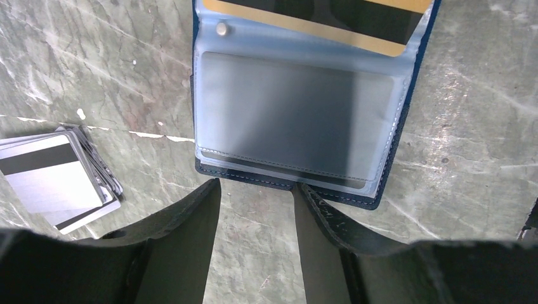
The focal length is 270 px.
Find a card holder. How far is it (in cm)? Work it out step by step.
Position in the image: (301, 97)
Edges: (194, 100), (408, 105)
Span in the image = sqrt((408 - 194)^2 + (105 - 100)^2) = 214 px
True span: about 9.8 cm
Depth = focal length * true span / span in the image = 270 * 9.8 / 214 = 12.4 cm
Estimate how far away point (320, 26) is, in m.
0.11
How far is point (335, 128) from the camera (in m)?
0.12
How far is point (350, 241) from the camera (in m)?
0.07
